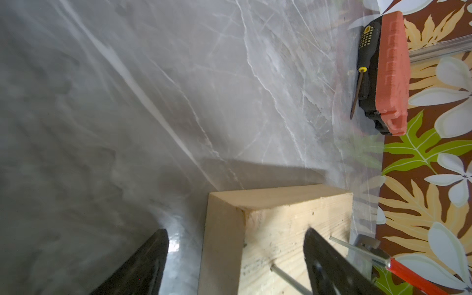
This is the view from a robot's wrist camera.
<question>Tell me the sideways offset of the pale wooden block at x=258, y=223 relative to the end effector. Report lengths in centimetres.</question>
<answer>right: 1.4</answer>
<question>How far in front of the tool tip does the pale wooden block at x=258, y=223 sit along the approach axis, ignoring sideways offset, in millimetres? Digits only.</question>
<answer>6</answer>
